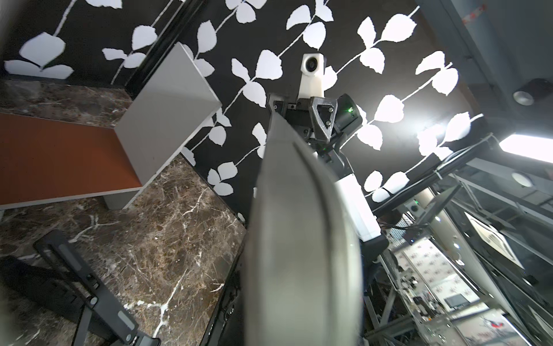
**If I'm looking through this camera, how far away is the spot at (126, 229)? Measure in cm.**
approx. 45.2 centimeters

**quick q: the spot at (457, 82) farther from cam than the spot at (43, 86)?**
yep

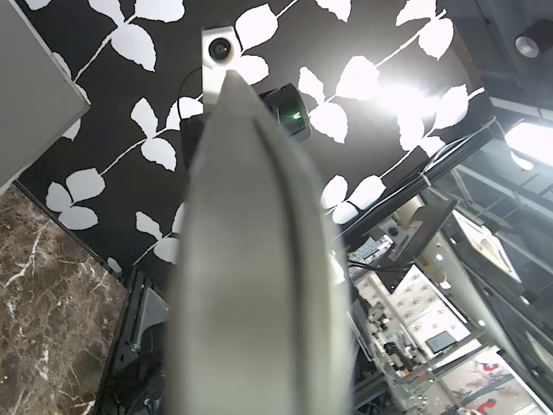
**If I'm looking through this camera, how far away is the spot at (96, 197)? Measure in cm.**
approx. 76.8 centimeters

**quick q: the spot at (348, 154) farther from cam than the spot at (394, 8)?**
yep

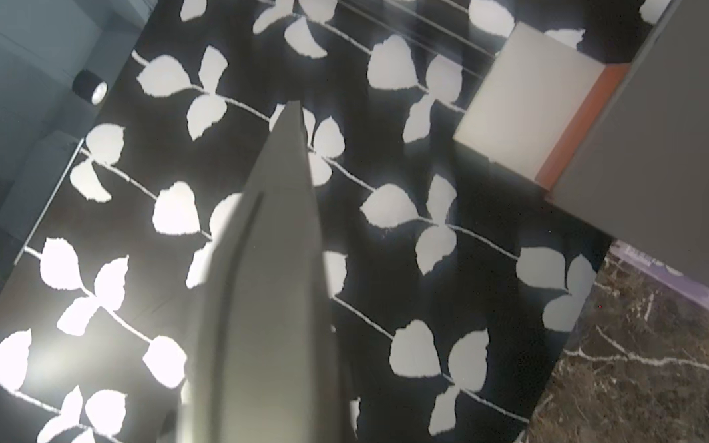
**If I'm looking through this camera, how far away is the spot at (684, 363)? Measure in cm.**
approx. 63.6 centimeters

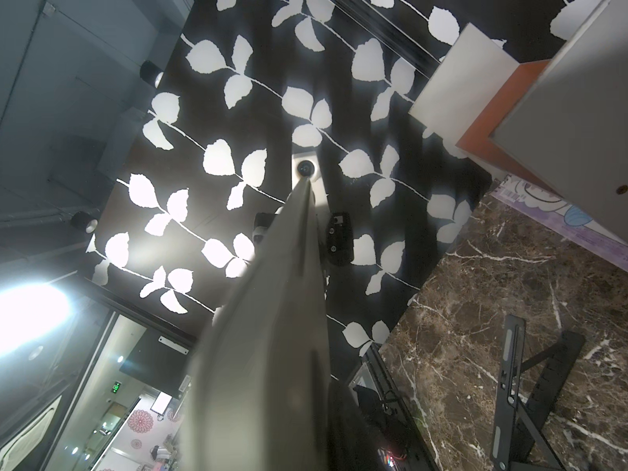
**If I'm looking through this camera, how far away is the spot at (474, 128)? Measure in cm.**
approx. 48.6 centimeters

